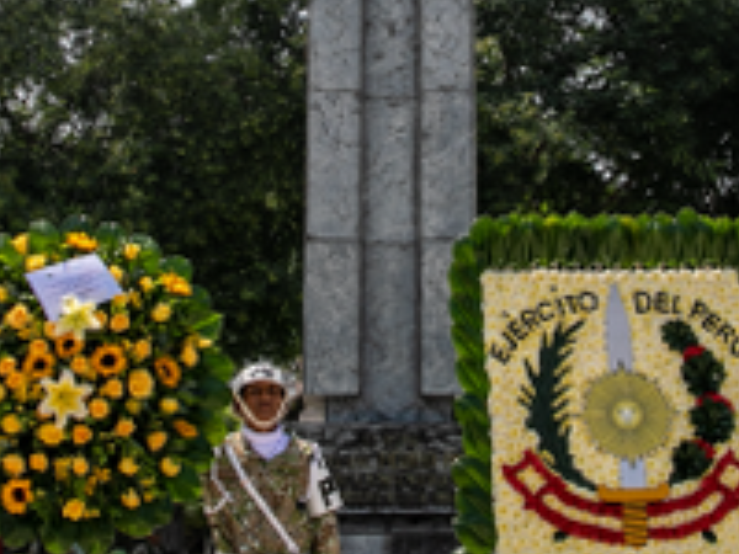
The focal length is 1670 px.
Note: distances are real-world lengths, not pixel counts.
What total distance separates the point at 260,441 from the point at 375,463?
6721 mm

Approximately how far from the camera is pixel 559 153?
27180 mm

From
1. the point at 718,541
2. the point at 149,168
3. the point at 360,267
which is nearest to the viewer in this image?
the point at 718,541

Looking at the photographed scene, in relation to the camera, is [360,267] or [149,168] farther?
[149,168]

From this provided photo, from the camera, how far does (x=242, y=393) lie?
7.81 m

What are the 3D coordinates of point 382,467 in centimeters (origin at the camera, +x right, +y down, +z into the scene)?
(12, 162, 1436)

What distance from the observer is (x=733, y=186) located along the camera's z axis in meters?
31.8

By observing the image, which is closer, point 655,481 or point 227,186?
point 655,481

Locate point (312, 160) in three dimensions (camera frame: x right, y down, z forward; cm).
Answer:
(-51, -105, 1507)

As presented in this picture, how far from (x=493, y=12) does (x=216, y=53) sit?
201 inches

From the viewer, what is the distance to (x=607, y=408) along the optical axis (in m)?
7.29

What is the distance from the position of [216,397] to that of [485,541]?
1437 millimetres

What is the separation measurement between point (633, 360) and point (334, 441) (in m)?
7.35

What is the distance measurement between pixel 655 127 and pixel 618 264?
21593mm

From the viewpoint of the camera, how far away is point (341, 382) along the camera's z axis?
14.8 meters

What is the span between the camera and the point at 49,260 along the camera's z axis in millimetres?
7625

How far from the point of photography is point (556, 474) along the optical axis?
718cm

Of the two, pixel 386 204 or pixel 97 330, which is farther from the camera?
pixel 386 204

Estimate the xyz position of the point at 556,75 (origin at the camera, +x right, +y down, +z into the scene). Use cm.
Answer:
(337, -363, 2978)

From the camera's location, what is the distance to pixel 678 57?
29.8 meters

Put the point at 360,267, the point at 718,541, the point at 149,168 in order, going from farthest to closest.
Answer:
the point at 149,168 > the point at 360,267 > the point at 718,541

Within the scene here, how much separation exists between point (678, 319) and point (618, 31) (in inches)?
920

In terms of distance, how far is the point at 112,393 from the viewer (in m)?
7.34
